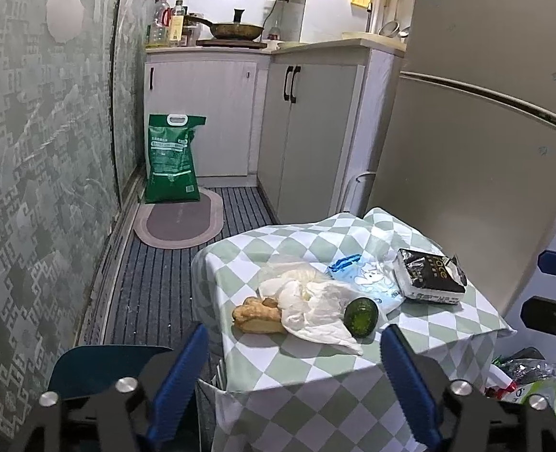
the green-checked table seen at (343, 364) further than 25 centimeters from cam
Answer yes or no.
no
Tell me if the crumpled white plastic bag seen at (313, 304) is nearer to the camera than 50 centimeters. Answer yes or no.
yes
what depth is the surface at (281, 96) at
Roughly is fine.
109 centimeters
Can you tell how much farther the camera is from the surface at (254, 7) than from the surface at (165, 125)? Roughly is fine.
20 centimeters
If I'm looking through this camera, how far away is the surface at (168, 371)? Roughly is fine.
8 centimeters
